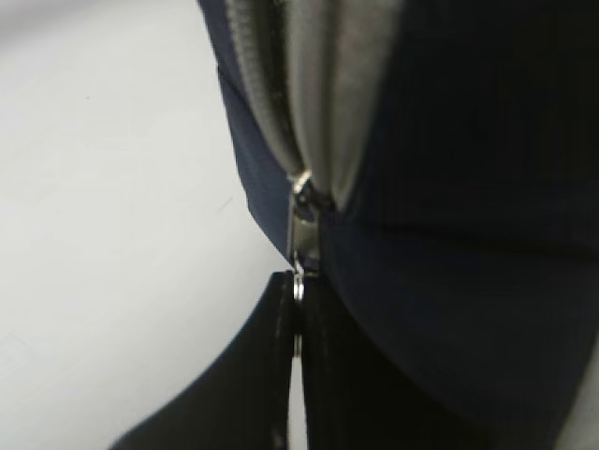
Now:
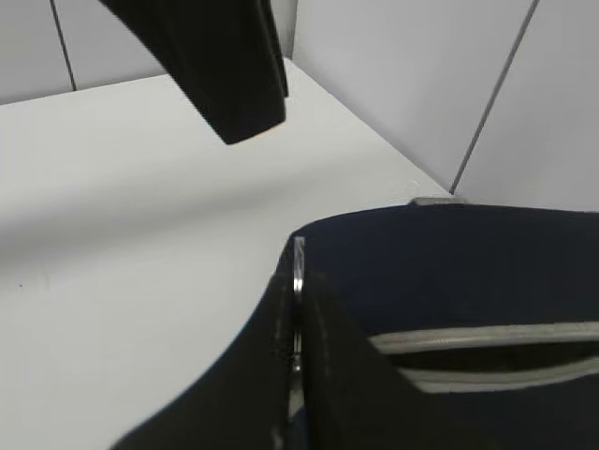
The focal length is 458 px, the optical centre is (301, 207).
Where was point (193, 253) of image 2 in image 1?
[132, 16]
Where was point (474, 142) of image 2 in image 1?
out of view
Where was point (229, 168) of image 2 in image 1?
out of view
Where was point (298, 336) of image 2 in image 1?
on the gripper
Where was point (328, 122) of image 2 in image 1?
out of view
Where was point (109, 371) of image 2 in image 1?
[42, 153]
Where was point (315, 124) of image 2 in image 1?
out of view
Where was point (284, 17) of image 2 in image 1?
out of view
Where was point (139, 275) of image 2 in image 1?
[66, 53]
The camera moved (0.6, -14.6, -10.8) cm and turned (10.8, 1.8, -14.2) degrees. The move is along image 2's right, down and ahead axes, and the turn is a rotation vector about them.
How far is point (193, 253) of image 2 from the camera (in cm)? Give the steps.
In image 1: (132, 16)
Lens distortion: small
Without the rotation = (132, 16) rotated by (-10.8, -1.8, 14.2) degrees = (166, 74)
Parallax in y = 74 − 253 = -179 px
Pixels from centre = 74 − 207 = -133 px
Depth = (focal length × move down − pixels from centre × move ahead) / parallax = (458 × (-14.6) − (-133) × (-10.8)) / (-179) = (-6686.8 − 1436.4) / (-179) = -8123.2 / (-179) = 45.4 cm
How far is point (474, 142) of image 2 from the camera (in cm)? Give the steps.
In image 1: out of view, so can't triangulate
Depth by eye ≈ 52.1 cm
